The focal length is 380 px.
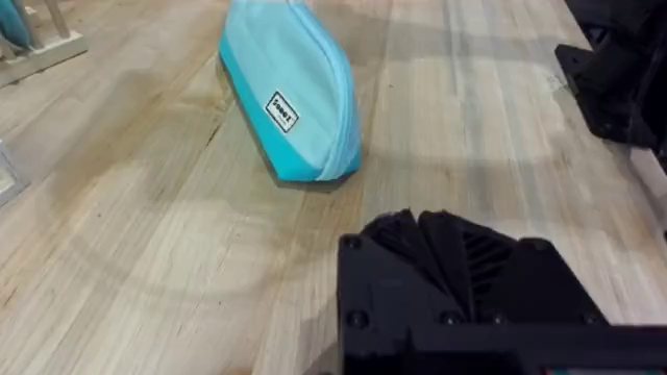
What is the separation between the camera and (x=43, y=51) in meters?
0.341

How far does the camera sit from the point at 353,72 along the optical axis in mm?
430

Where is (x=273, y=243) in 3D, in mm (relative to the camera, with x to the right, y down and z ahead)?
(-40, 37, 269)

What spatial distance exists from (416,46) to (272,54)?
261 millimetres

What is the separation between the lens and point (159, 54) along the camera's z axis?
0.392m

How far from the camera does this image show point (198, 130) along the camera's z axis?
330 millimetres

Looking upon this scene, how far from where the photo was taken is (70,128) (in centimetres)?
30.8

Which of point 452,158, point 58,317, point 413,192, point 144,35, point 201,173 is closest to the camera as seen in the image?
point 58,317

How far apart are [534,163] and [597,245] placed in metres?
0.096

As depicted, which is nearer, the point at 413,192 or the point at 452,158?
the point at 413,192

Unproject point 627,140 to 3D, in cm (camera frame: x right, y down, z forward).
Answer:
(32.8, -5.7, 41.9)

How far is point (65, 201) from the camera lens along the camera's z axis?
0.866ft

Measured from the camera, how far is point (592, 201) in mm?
352

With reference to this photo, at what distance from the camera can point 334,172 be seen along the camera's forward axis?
0.276m

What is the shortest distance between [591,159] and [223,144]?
0.369m

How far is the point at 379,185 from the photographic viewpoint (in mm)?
322

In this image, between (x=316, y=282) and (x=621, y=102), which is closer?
(x=316, y=282)

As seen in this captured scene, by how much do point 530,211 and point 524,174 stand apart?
4.8 cm

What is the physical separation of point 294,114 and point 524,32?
47.4cm

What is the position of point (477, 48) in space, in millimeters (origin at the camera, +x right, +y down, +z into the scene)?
(201, -195, 518)

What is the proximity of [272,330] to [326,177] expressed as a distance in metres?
0.111

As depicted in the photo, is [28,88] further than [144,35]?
No

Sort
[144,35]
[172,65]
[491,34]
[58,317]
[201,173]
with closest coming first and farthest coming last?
[58,317] → [201,173] → [172,65] → [144,35] → [491,34]
